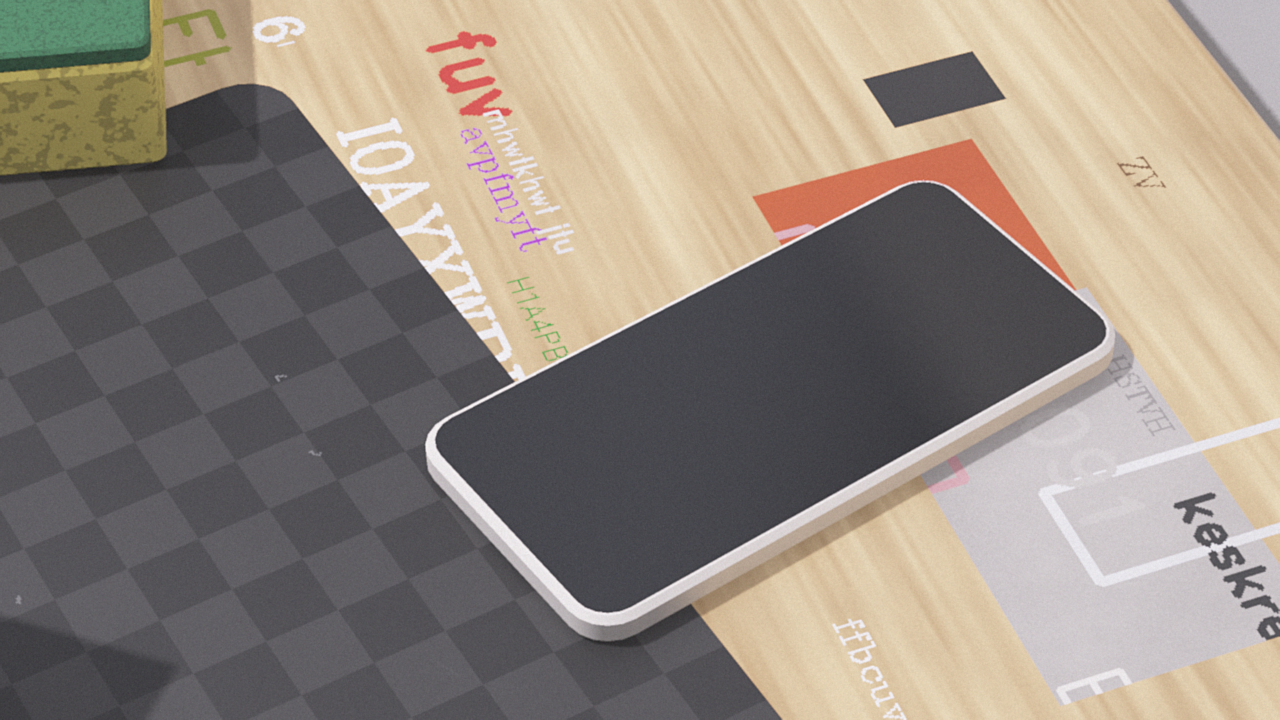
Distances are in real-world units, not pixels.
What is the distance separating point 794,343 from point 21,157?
195 mm

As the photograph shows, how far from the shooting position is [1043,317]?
71.6cm

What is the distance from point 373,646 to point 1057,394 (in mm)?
164

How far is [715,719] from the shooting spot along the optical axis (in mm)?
646

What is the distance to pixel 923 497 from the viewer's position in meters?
0.689

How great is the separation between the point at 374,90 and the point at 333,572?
0.159 metres

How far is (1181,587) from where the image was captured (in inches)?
26.37

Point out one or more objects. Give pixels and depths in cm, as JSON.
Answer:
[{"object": "phone", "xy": [765, 407], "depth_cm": 69.6}]

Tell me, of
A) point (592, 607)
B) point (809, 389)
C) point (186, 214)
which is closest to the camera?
point (592, 607)

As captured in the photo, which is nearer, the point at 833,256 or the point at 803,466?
the point at 803,466

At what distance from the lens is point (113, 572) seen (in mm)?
675

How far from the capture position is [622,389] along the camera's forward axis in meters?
0.701

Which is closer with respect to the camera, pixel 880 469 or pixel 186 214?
pixel 880 469

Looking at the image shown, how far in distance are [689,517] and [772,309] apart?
66 millimetres

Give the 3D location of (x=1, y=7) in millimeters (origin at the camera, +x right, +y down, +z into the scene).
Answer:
(-151, -84, 750)

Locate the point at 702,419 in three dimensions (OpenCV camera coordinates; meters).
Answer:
(0.014, 0.013, 0.694)

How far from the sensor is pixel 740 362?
706 millimetres

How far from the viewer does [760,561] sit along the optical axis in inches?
26.47
